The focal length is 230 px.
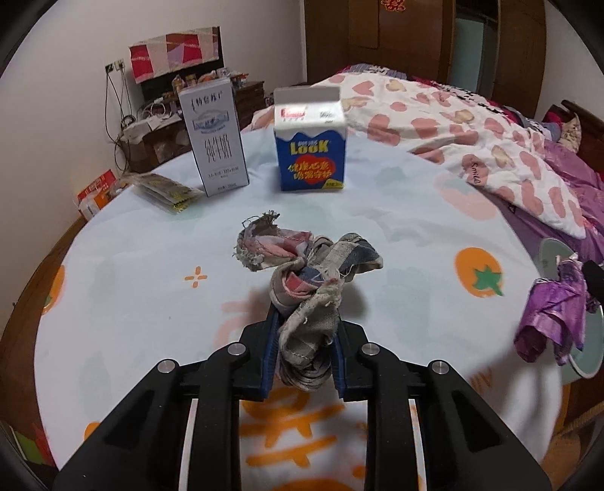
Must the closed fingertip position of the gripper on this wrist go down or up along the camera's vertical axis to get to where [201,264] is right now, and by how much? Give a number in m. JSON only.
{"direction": "up", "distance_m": 0.021}

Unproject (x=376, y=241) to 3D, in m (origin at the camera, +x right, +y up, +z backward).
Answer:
(0.065, 0.006, -0.197)

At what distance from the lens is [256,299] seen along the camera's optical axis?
168 millimetres

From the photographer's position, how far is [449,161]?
1.830 feet

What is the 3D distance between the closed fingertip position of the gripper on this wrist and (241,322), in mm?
53

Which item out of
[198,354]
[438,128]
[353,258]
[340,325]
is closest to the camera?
[340,325]

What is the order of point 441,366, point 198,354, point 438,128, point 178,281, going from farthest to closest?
point 438,128 → point 178,281 → point 198,354 → point 441,366

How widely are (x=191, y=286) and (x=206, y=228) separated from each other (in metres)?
0.067

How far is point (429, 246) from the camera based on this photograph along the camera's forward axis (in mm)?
188

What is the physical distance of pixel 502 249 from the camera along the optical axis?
173mm

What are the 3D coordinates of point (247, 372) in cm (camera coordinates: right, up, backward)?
(-1.8, -4.1, -6.7)

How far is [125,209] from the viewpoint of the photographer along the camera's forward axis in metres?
0.244

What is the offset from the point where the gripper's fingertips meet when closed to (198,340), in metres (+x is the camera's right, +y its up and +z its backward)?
(-0.075, -0.032, -0.016)

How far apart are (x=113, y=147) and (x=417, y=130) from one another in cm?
199.5

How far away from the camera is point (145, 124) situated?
111.1 centimetres

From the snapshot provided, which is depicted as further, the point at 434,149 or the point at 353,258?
the point at 434,149

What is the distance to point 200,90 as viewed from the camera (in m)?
0.171

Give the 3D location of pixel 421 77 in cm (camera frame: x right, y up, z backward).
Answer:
(150.4, 214.9, -205.2)

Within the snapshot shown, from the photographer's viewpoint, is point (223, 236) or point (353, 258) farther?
point (223, 236)

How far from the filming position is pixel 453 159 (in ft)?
1.815

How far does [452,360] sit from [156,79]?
7.121 feet

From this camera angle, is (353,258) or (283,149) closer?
(353,258)

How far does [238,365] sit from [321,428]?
3.32 inches

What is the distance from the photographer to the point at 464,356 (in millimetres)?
123

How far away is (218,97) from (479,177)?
70.9 centimetres

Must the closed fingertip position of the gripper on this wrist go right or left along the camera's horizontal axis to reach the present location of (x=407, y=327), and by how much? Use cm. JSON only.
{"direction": "right", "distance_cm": 7.4}

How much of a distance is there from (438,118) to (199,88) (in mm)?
795
